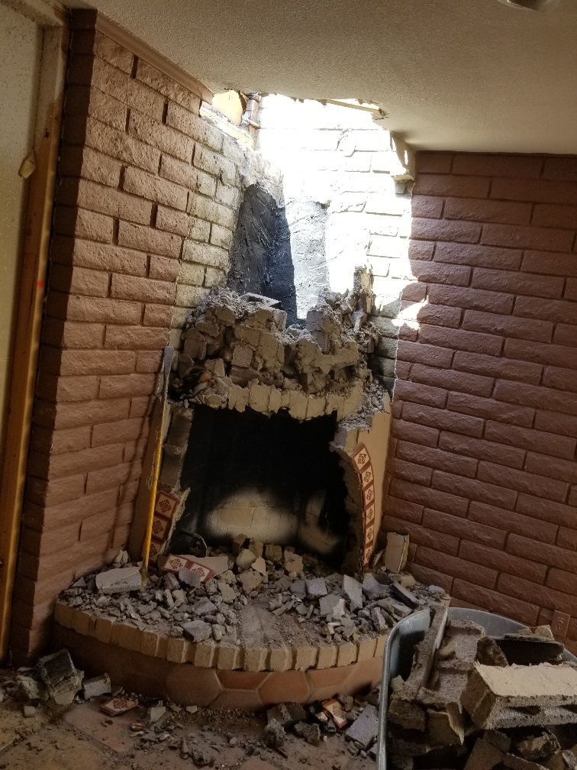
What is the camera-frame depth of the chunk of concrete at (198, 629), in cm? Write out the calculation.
Edges: (182, 631), (211, 631)
Actual size across the line of sight ≈ 14.1 cm
Apparent size = 211 - 182 = 29 px
Focal length ≈ 560 px
Depth = focal length · actual size / apparent size = 560 · 14.1 / 29 = 272.3 cm
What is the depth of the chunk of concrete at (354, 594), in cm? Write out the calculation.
Edges: (348, 576), (355, 610)
Actual size across the line of sight ≈ 20.1 cm
Apparent size = √((355 - 348)² + (610 - 576)²) = 35 px
Depth = focal length · actual size / apparent size = 560 · 20.1 / 35 = 321.6 cm
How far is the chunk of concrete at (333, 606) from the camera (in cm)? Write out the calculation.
Edges: (319, 606), (345, 606)
Actual size across the line of sight ≈ 14.5 cm
Apparent size = 345 - 319 = 26 px
Depth = focal length · actual size / apparent size = 560 · 14.5 / 26 = 312.3 cm
